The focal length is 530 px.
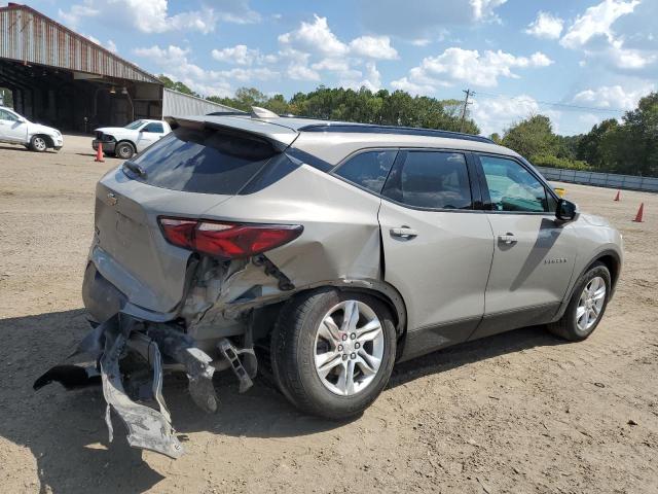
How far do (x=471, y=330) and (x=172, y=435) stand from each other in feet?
7.56

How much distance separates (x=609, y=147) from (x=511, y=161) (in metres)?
79.3

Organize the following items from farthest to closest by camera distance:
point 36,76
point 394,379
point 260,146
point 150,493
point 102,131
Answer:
point 36,76, point 102,131, point 394,379, point 260,146, point 150,493

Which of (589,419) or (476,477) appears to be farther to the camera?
(589,419)

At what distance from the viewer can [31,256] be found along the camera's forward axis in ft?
20.6

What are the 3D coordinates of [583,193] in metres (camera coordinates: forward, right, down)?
(32.56, 15.53, -3.23)

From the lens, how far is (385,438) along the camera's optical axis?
322 cm

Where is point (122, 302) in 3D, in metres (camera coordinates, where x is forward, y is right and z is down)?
(3.15, -1.22, 0.32)

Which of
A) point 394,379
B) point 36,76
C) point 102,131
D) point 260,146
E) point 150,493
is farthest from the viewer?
point 36,76

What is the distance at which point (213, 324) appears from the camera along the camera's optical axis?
9.65 feet

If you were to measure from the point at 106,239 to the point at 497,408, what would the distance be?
2.87 m

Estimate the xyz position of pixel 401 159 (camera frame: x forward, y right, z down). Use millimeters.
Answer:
(3578, 486, -589)

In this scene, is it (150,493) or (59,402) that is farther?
(59,402)

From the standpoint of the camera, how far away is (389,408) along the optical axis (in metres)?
3.57

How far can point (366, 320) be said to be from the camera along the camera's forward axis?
3332 millimetres

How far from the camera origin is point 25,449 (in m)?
2.83

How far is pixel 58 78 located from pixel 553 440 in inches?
2081

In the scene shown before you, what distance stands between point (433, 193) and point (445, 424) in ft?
5.00

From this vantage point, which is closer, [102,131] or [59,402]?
[59,402]

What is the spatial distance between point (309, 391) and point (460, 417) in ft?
3.67

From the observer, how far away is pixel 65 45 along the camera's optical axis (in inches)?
1420

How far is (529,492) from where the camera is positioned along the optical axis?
284 cm

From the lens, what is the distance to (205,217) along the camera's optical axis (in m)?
2.79
